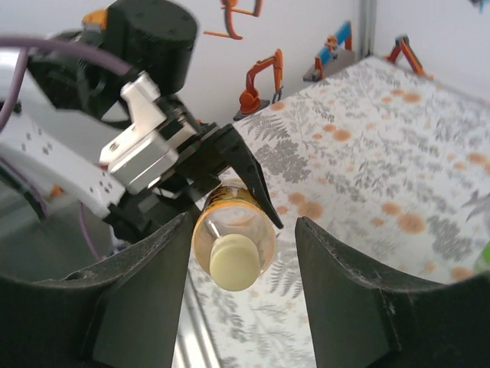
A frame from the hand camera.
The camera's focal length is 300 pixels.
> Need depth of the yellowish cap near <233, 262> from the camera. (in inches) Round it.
Somewhere near 7 in.
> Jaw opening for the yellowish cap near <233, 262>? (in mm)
29 mm
